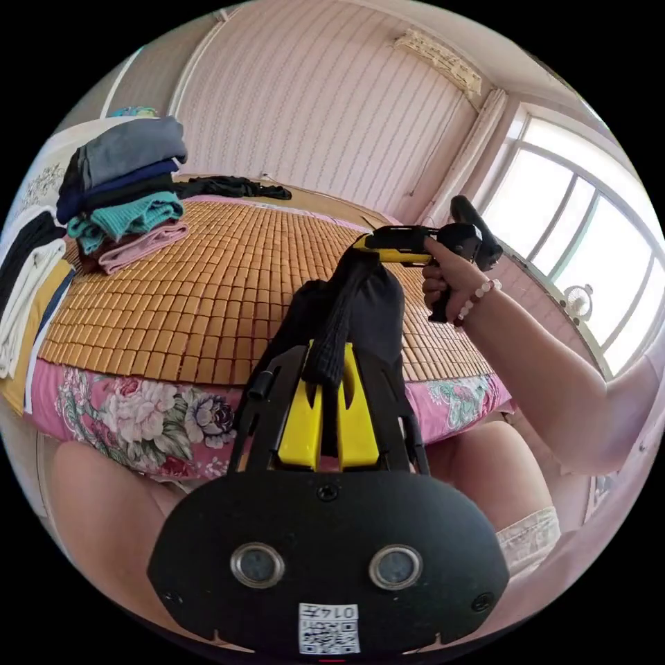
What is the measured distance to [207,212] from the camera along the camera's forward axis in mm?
688

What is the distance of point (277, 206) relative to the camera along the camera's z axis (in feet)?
3.429

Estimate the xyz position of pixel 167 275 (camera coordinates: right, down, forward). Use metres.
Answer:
(-0.414, -0.157, 0.364)

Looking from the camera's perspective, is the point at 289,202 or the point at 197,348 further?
the point at 289,202

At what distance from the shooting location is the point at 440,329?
2.092ft

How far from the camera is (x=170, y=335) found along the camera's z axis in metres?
0.279

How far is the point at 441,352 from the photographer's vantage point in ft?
1.781

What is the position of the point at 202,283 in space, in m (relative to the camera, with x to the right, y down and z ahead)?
(-0.309, -0.128, 0.385)

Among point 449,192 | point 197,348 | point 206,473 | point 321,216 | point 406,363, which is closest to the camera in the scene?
point 206,473

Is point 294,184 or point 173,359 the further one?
point 294,184

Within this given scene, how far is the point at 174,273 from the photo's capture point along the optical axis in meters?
0.373

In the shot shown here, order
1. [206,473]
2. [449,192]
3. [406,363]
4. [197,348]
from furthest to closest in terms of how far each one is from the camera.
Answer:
[449,192], [406,363], [197,348], [206,473]

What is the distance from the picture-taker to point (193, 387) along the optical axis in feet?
0.828

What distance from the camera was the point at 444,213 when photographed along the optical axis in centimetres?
202.5

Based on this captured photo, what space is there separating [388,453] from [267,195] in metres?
1.599

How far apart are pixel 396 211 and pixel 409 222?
24.8 centimetres

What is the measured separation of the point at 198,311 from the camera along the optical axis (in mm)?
341

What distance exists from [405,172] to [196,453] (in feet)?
9.948

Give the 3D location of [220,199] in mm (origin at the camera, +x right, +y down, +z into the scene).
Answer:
(-675, -824, 861)

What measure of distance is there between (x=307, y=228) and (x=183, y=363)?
32.40 inches

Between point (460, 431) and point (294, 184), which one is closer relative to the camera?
point (460, 431)

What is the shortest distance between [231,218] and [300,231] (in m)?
0.320

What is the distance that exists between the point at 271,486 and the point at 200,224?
892 mm
